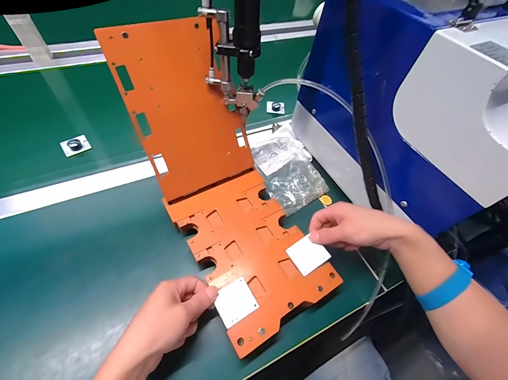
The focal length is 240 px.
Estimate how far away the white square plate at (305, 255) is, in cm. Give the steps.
Endpoints: (296, 267), (324, 246)
Physical span ≈ 4.9 cm
Span in pixels = √((324 − 296)² + (267 − 246)²) = 35 px
Distance = focal length × physical span / span in pixels = 240 × 4.9 / 35 = 33.6 cm
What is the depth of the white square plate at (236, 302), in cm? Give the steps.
Endpoints: (218, 313), (252, 292)
Physical span ≈ 5.0 cm
Span in pixels = √((252 − 218)² + (313 − 292)²) = 40 px
Distance = focal length × physical span / span in pixels = 240 × 5.0 / 40 = 30.0 cm
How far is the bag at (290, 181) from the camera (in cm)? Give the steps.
Endpoints: (266, 141), (307, 205)
Physical span ≈ 14.5 cm
Span in pixels = √((307 − 266)² + (205 − 141)²) = 76 px
Distance = focal length × physical span / span in pixels = 240 × 14.5 / 76 = 45.8 cm
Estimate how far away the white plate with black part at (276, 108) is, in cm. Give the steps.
Endpoints: (266, 107), (284, 108)
Physical span ≈ 4.6 cm
Span in pixels = √((284 − 266)² + (108 − 107)²) = 18 px
Distance = focal length × physical span / span in pixels = 240 × 4.6 / 18 = 61.3 cm
